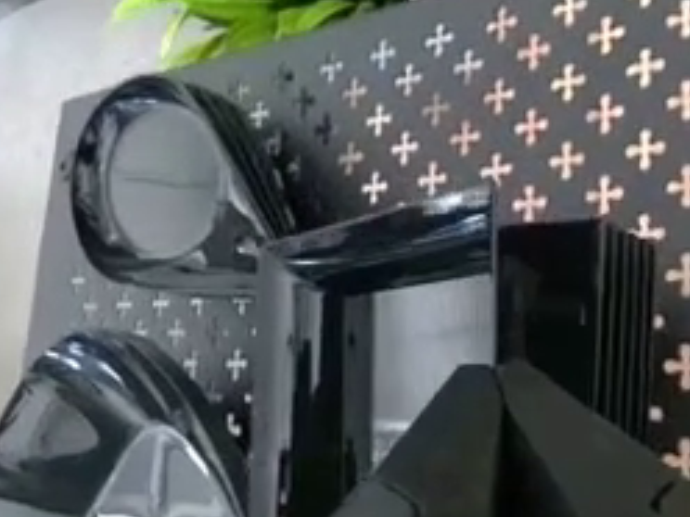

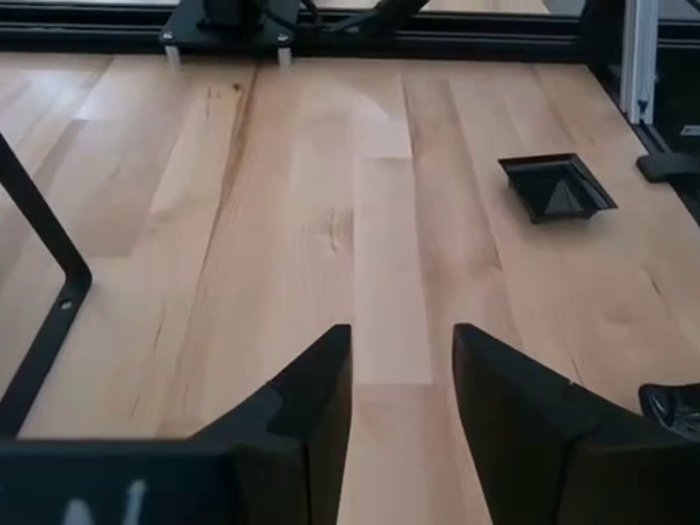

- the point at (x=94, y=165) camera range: 35.5 cm
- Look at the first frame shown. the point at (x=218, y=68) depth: 24.5 cm
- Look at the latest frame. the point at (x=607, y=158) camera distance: 37.3 cm
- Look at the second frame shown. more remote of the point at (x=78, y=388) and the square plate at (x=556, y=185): the square plate at (x=556, y=185)
